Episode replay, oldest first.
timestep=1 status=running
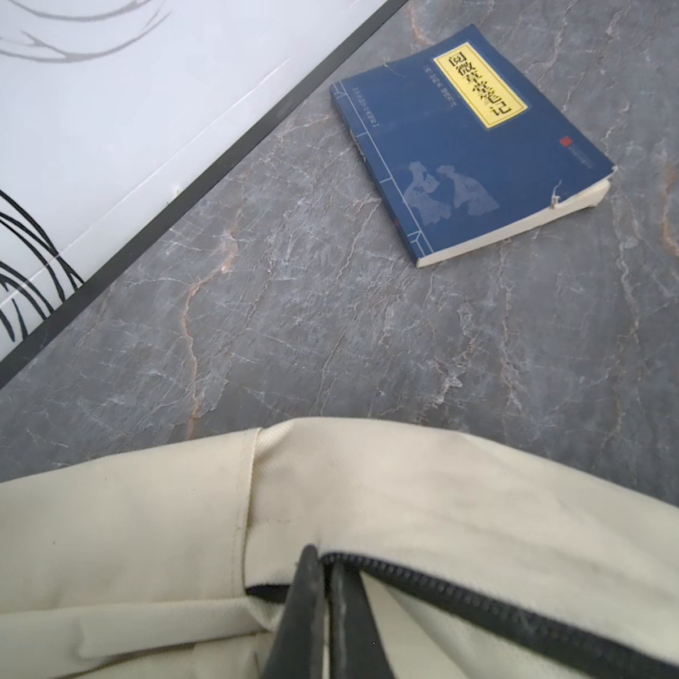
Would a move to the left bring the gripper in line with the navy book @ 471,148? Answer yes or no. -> no
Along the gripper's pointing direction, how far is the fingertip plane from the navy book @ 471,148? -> 9.4 in
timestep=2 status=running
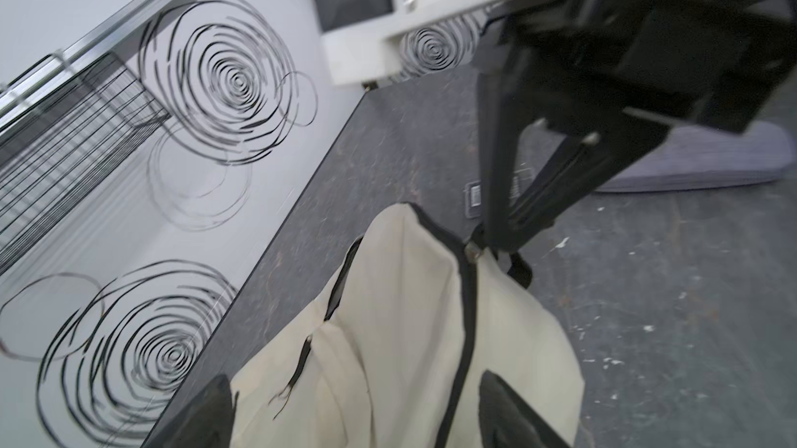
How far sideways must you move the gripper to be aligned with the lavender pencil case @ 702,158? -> right 12.6 in
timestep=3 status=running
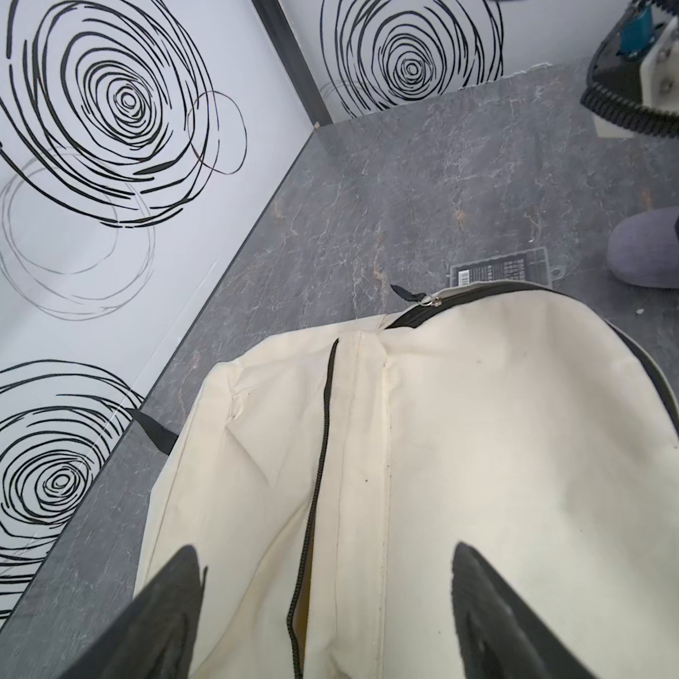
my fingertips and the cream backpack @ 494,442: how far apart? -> 7.4 in
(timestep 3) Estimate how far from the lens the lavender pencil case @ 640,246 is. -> 11.5 in
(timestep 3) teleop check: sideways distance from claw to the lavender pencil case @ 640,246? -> right 9.5 in
